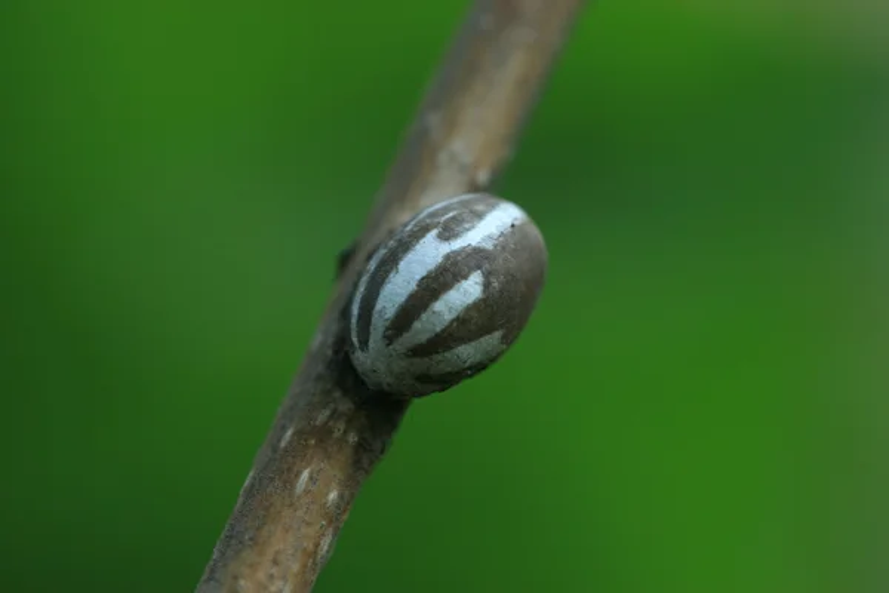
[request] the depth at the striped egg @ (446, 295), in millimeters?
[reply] 75 millimeters
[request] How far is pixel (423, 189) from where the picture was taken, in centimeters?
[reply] 9.0 centimeters
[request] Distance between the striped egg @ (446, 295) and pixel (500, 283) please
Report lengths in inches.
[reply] 0.1 inches
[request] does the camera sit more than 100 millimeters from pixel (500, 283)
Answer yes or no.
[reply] no
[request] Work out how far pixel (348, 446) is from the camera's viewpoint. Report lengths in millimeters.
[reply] 76 millimeters
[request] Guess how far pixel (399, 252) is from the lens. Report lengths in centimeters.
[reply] 7.6 centimeters
